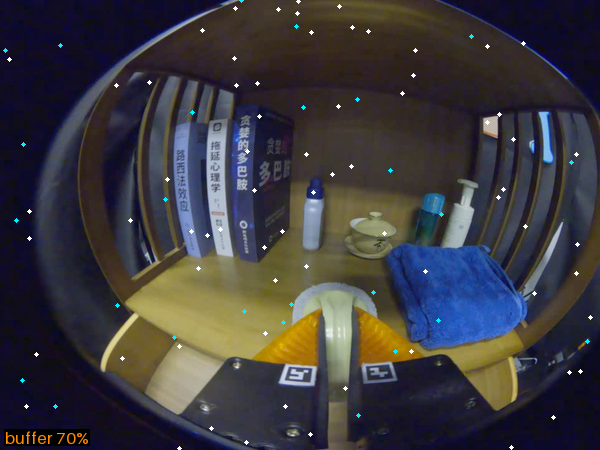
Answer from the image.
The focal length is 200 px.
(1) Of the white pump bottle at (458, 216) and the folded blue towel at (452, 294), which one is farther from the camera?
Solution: The white pump bottle.
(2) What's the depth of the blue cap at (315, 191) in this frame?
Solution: 33.2cm.
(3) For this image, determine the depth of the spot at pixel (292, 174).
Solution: 42.2cm.
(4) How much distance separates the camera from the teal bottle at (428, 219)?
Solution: 30.0cm.
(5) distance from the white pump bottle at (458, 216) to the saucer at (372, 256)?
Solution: 18.5cm.
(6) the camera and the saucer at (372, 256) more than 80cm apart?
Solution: No.
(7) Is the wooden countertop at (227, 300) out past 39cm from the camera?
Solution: No.
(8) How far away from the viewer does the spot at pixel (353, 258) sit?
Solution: 33.7cm.
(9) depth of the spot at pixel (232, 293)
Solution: 24.5cm.
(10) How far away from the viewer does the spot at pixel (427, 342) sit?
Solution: 13.8cm.
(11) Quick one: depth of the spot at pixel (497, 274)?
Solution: 17.4cm.
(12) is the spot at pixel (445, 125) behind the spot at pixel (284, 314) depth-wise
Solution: Yes.
